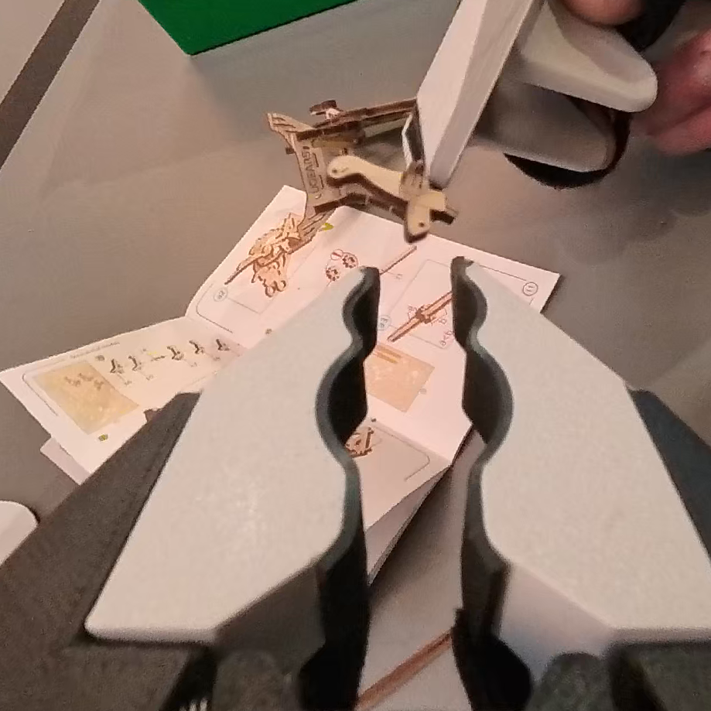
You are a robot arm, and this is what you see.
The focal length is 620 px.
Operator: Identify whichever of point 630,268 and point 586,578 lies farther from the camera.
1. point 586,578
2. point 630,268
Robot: 2.
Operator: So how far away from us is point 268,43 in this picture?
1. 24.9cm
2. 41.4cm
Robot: 2.
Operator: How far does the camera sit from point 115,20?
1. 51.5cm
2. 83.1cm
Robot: 1.
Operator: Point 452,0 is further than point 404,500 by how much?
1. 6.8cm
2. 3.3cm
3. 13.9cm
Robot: 3.
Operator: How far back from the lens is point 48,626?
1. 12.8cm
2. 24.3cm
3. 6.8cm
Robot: 3.
